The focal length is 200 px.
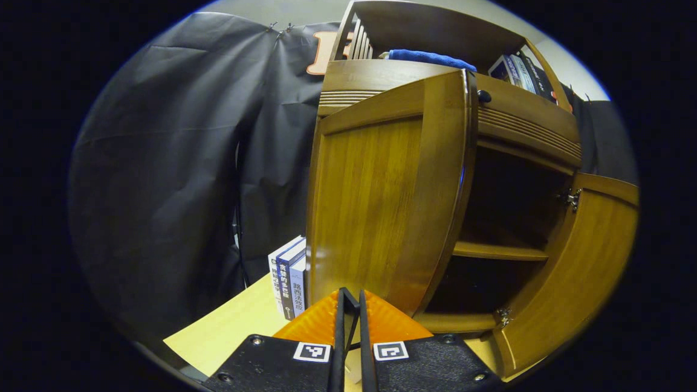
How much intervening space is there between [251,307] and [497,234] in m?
0.74

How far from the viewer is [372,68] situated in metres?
0.26

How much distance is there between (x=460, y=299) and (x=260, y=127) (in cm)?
100.1

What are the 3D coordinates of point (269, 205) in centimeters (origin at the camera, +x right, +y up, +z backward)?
(-30.6, -3.8, -70.8)

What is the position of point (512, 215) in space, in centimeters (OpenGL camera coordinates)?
(51.7, -6.5, -44.5)

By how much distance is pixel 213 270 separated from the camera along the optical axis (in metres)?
0.59

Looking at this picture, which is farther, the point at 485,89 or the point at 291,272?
the point at 291,272

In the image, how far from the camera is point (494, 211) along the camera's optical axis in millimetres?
489

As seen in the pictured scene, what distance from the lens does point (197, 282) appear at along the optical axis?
0.51m

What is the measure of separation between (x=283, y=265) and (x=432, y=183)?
1.296ft

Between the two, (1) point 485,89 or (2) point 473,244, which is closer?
(1) point 485,89

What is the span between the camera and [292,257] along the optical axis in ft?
1.35

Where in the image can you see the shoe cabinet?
(526, 125)

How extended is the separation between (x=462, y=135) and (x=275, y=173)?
0.69 meters

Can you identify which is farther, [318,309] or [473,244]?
[473,244]

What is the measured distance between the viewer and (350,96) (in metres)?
0.28

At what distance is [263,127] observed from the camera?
642mm

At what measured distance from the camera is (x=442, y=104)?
0.09 m
